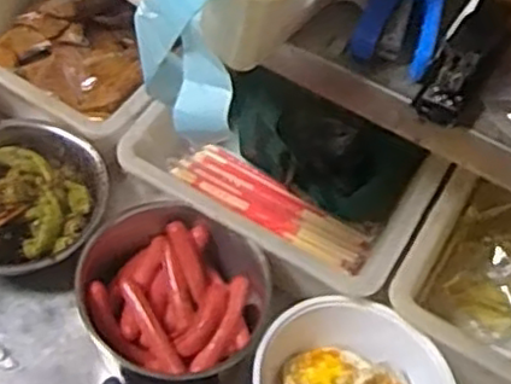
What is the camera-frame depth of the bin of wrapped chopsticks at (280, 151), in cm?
80.1
